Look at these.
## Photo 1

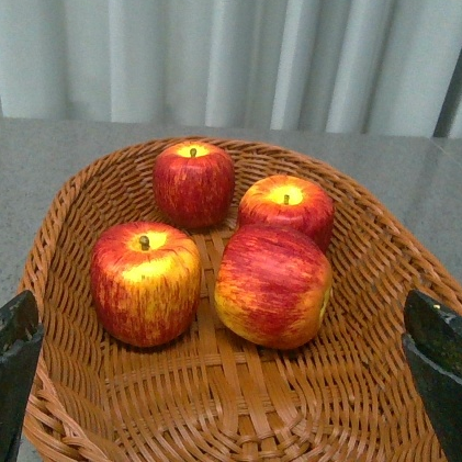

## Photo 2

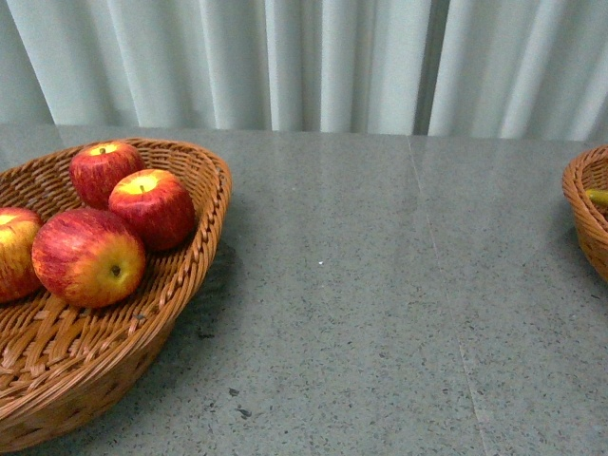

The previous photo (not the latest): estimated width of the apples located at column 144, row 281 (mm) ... 62
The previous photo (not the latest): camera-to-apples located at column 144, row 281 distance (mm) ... 235
